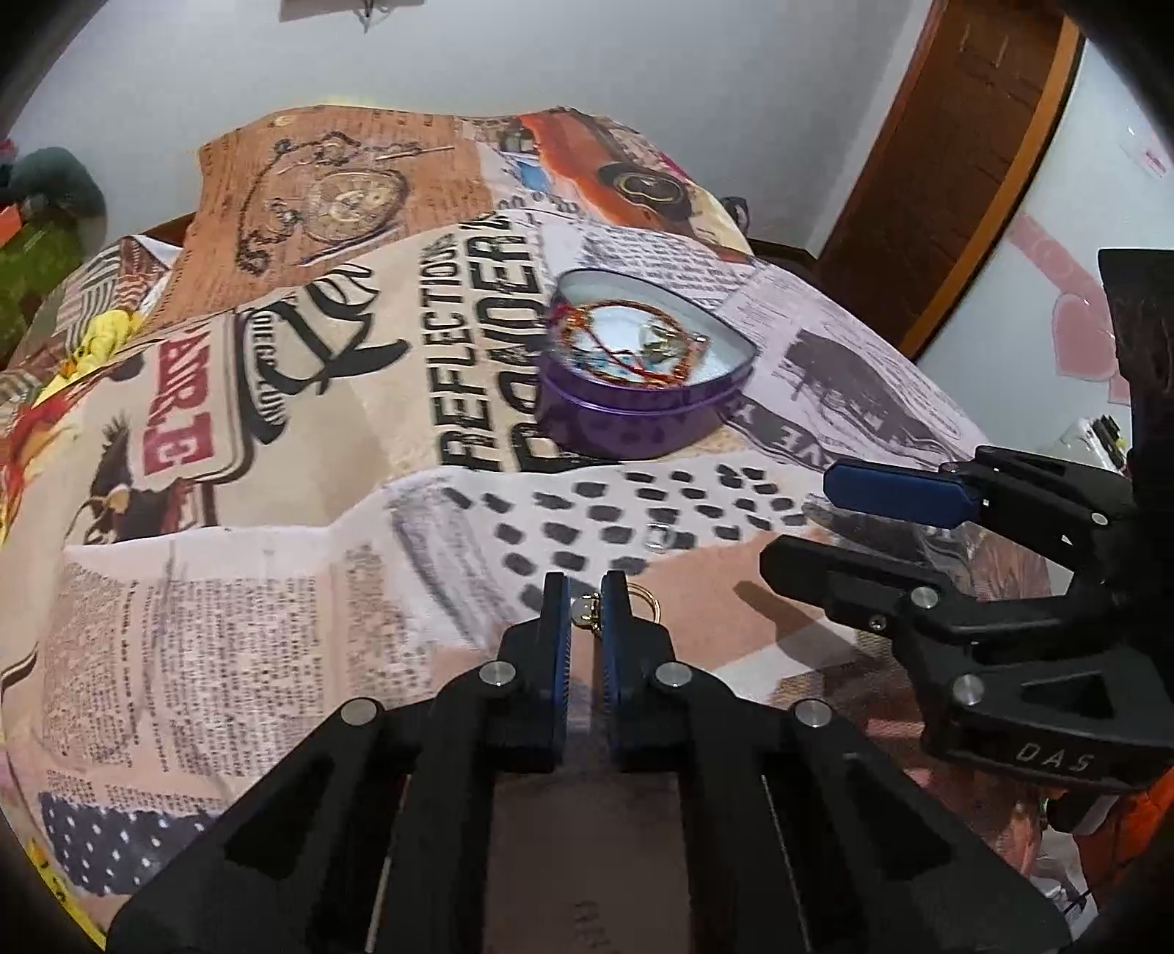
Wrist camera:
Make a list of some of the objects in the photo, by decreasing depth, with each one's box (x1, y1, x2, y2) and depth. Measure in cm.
1. beaded bracelet: [558, 299, 708, 389]; 19.1 cm
2. purple heart-shaped tin: [536, 269, 758, 459]; 16.1 cm

